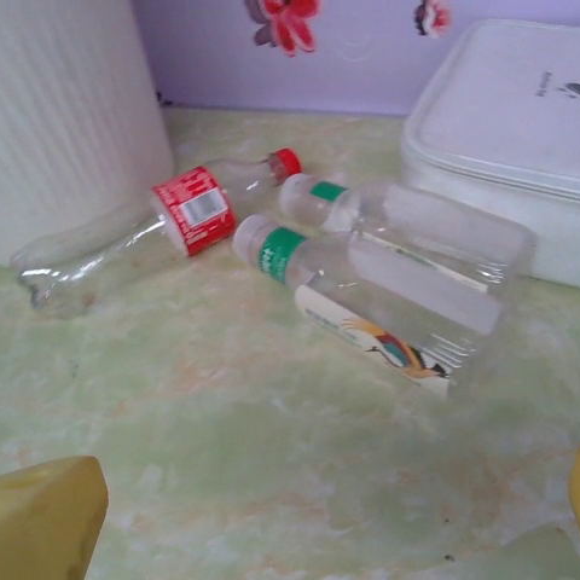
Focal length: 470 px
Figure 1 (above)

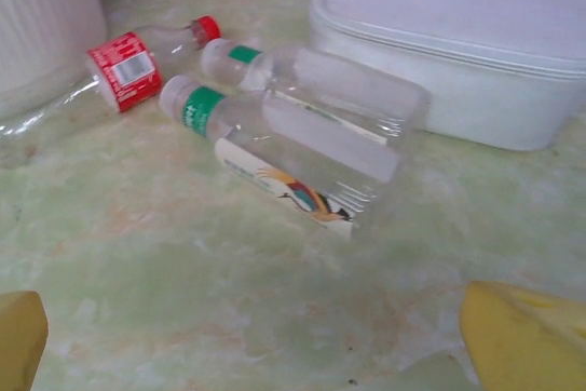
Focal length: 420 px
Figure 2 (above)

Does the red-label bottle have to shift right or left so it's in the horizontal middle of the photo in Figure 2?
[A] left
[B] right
B
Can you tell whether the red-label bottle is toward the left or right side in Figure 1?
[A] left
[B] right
A
